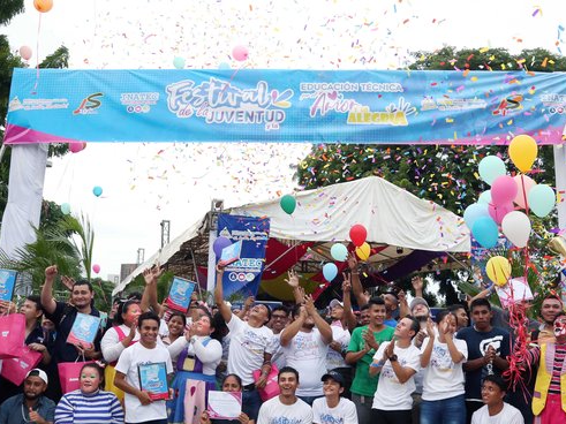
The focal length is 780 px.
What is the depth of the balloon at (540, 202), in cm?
627.7
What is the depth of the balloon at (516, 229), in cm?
610.2
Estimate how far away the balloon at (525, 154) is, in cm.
640.6
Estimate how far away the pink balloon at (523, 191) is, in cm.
640.6
